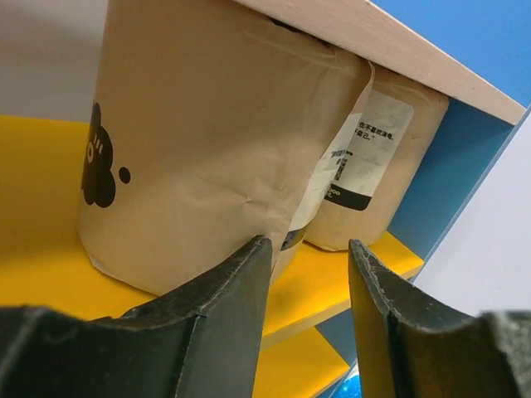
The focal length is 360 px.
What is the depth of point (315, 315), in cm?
18.1
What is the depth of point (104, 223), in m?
0.140
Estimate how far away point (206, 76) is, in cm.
11.2
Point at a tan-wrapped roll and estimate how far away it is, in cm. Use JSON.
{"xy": [227, 94], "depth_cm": 11.5}
